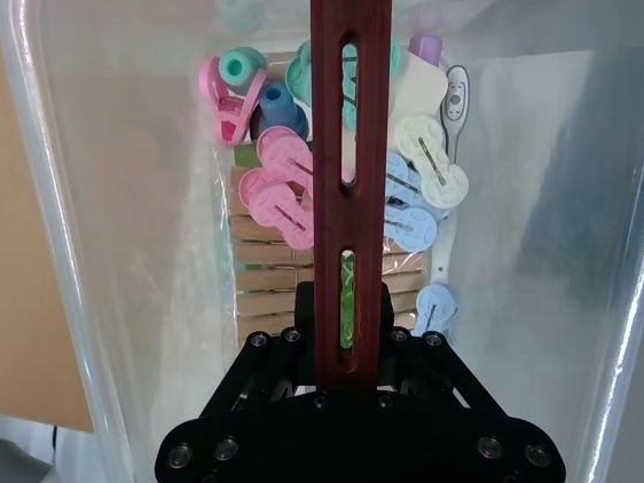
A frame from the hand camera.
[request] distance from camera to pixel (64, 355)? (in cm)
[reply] 47.4 cm
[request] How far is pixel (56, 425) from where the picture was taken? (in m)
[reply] 0.494 m
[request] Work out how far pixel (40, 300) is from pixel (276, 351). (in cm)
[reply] 41.7 cm
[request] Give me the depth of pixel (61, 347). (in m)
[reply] 0.471 m
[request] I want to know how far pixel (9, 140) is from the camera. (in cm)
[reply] 41.7 cm
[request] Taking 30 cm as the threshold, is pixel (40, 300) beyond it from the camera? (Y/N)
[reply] Y
